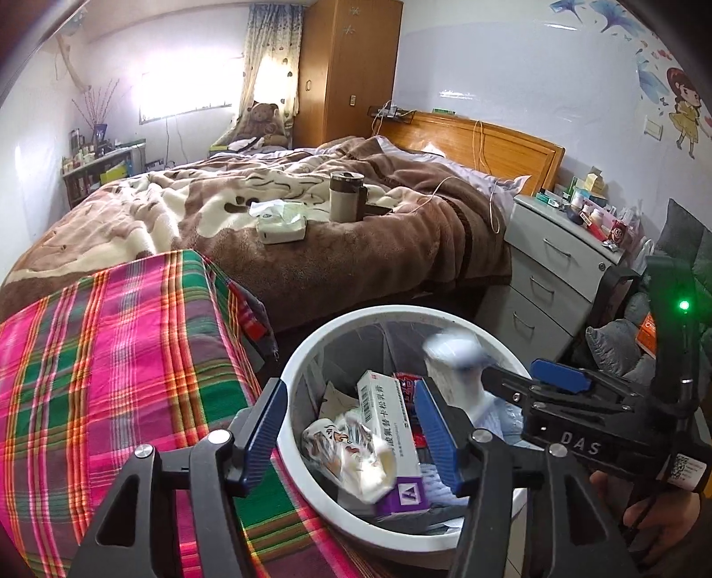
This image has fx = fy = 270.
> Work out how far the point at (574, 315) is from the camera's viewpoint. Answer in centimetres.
61.9
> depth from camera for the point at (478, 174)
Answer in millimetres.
884
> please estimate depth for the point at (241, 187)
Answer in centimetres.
67.8
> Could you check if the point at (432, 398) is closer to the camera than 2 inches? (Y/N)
N
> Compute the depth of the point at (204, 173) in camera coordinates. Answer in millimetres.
893
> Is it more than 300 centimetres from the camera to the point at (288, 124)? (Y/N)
N
